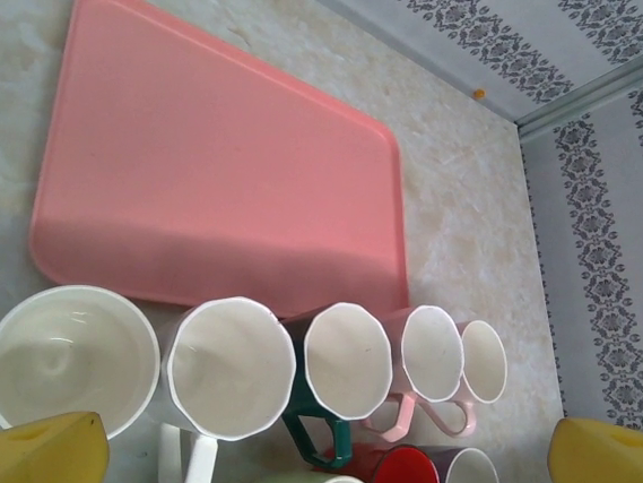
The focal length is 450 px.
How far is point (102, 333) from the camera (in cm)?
27.5
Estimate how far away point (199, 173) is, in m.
0.40
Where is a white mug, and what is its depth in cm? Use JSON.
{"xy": [227, 362], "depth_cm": 31.0}
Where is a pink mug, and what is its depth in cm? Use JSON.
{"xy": [424, 336], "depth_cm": 41.1}
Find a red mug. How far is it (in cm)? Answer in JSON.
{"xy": [401, 475], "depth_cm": 38.8}
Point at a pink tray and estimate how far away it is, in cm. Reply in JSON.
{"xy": [205, 175], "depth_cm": 40.5}
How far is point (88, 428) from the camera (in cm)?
8.8
